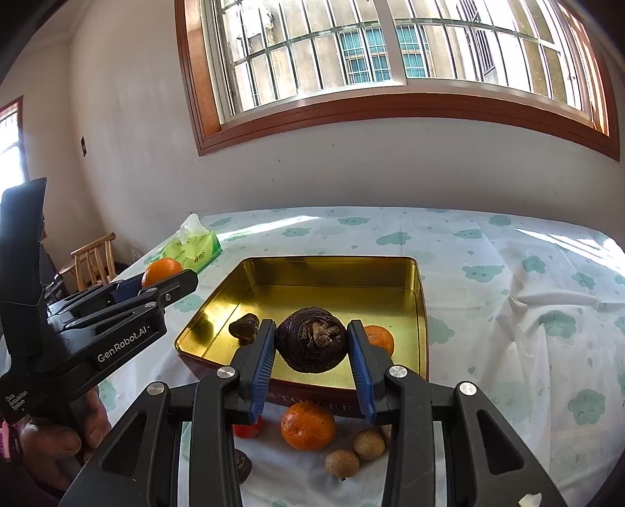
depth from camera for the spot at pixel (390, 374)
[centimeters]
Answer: Roughly 7.5 cm from the viewpoint.
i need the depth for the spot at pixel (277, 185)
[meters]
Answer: The camera is 0.764 m from the spot at pixel (277, 185).
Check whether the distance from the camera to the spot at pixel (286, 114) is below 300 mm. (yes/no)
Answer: no
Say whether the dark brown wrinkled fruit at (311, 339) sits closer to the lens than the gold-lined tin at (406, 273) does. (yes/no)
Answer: yes
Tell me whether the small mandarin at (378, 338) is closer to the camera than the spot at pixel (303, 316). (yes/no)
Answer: no
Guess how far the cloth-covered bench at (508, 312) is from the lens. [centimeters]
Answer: Close to 19.8 cm.
